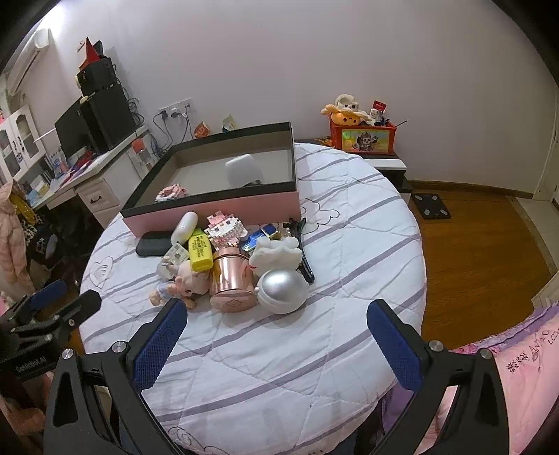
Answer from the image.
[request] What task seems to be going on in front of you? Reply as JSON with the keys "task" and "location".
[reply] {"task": "sorting or picking up small objects, possibly to put them in the container", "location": "white round table"}
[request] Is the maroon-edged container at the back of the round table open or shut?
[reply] It is open at the top, so its inside can be seen.
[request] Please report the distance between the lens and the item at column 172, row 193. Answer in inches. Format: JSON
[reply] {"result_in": 13.4}
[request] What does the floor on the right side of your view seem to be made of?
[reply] It seems to be made of brown wood or a wood-look material.
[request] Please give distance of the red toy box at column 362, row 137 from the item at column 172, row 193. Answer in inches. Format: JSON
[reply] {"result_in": 37.0}
